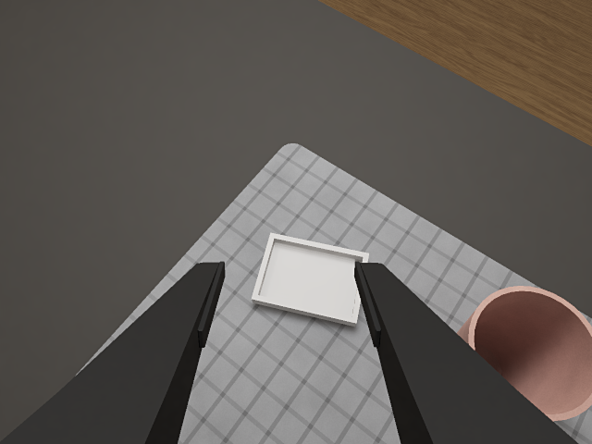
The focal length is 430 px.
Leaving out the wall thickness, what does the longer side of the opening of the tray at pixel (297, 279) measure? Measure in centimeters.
7.6 centimeters

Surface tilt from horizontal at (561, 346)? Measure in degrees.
84°

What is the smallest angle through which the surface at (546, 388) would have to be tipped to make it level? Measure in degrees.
84°

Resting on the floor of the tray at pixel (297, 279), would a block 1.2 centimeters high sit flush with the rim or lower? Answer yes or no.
No

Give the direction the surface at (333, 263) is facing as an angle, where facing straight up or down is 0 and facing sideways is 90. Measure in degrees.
0°

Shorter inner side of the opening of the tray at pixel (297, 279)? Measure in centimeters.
5.1 centimeters

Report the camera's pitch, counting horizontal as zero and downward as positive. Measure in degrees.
64°

